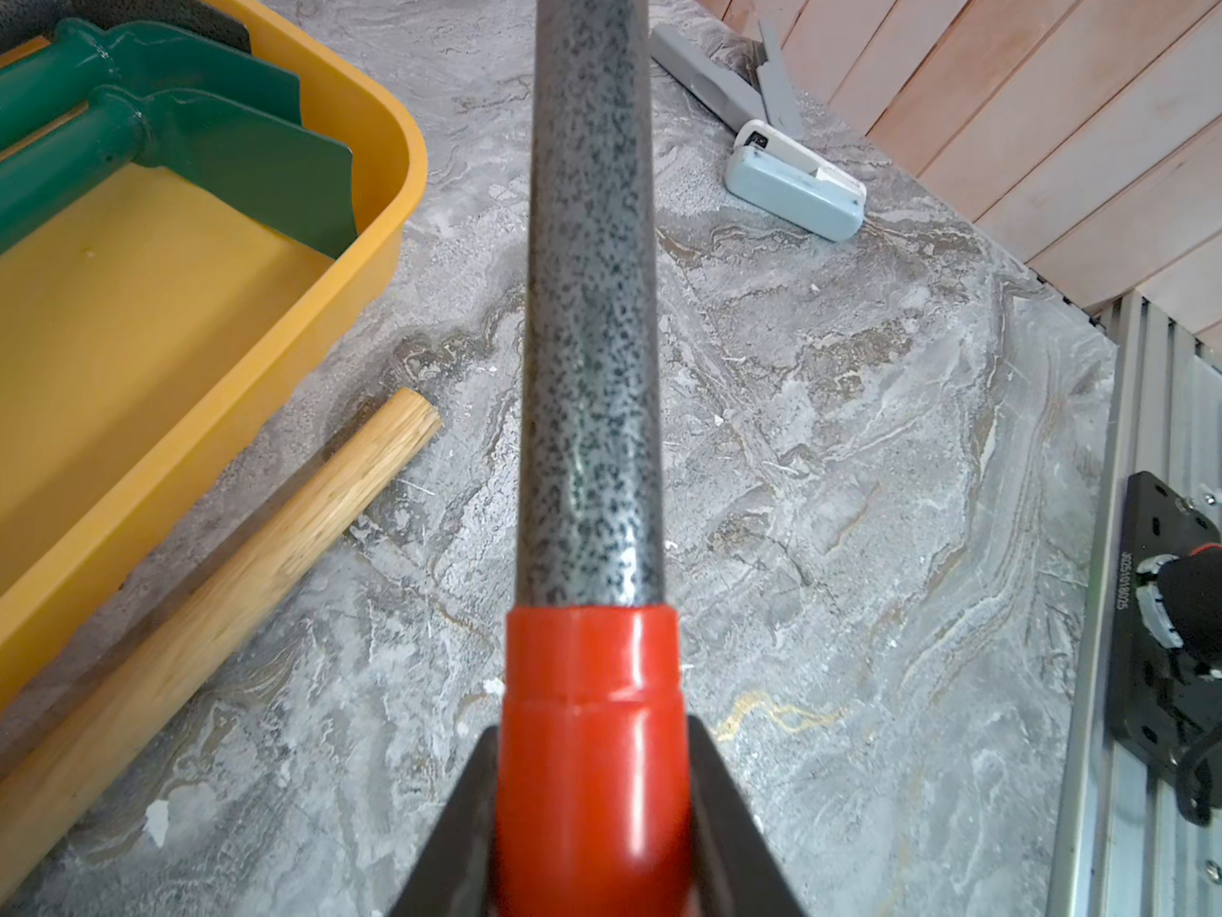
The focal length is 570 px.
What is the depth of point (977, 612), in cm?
32.2
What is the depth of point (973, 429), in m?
0.383
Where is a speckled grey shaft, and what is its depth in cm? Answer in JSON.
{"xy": [590, 297], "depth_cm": 8.3}
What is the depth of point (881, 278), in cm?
42.1
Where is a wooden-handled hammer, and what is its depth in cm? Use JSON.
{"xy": [189, 632], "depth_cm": 19.5}
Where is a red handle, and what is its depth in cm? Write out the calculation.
Location: (594, 727)
Edge pixels: (500, 760), (688, 760)
Size in pixels = 688 − 500 = 188 px
Actual size ≈ 2.2 cm
Distance = focal length × actual size ÷ size in pixels = 570 × 2.2 ÷ 188 = 6.7 cm
